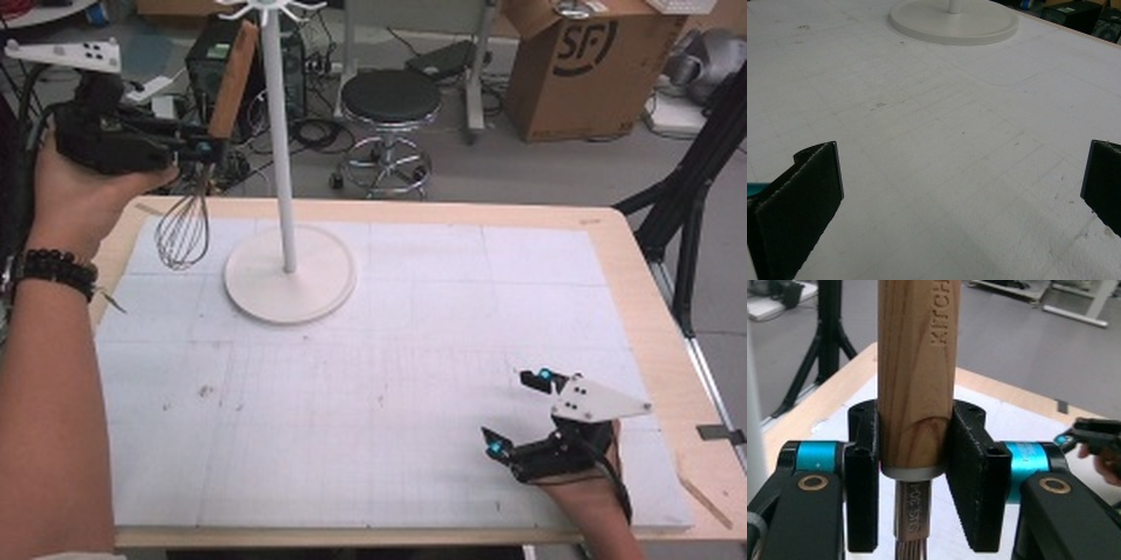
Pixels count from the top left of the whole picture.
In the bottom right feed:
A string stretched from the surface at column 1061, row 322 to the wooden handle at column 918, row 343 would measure 3.1 m.
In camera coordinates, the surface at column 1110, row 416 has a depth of 1.9 m.
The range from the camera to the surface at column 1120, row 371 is 2.4 m.
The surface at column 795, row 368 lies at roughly 1.7 m from the camera.
